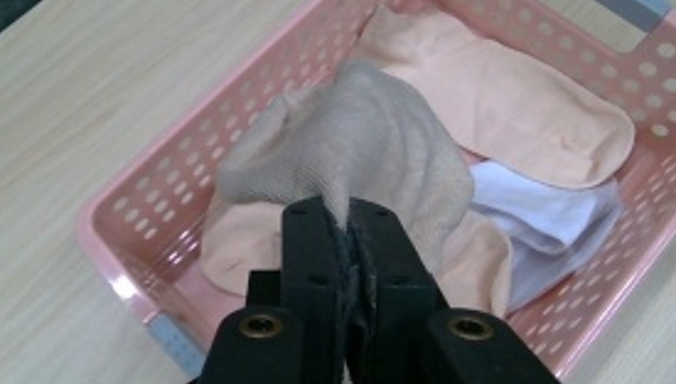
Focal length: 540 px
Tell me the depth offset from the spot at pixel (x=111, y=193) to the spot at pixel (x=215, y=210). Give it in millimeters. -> Approx. 67 mm
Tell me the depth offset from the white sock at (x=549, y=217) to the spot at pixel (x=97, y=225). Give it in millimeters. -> Approx. -54 mm
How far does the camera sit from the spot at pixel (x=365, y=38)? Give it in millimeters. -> Approx. 360 mm
